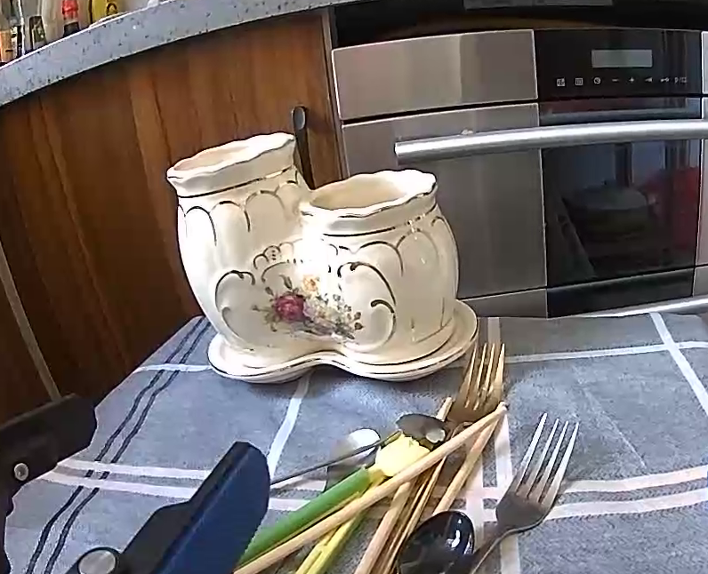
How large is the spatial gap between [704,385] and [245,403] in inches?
11.26

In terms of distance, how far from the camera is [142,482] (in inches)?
11.58

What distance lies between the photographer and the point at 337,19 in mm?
511

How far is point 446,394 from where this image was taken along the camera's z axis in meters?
0.32

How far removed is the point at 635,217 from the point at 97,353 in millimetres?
676

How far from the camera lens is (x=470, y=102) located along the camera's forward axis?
0.51 meters

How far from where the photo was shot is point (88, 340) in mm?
650

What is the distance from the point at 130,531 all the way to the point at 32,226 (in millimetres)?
477

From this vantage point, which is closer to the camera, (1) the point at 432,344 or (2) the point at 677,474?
(2) the point at 677,474

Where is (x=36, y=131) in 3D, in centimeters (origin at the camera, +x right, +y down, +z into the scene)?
(-38.1, -17.5, 54.3)

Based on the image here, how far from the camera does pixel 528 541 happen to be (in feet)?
0.68

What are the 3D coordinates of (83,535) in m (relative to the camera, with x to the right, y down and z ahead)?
(-0.160, 0.133, 0.258)

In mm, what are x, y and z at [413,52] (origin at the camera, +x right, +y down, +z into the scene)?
(49, -227, 496)

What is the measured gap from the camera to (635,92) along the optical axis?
48.7 centimetres

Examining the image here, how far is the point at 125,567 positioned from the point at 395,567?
0.16 m

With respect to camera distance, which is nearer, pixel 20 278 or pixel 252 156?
pixel 252 156

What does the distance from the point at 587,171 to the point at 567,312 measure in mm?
168

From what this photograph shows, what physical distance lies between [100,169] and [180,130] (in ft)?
0.36

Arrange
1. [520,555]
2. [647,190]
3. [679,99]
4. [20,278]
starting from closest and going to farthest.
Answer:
[520,555] < [679,99] < [647,190] < [20,278]

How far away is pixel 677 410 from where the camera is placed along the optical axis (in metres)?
0.25

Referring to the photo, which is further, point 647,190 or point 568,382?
point 647,190

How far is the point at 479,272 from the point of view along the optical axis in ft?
1.91

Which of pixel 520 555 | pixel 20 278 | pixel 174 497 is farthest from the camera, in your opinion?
pixel 20 278
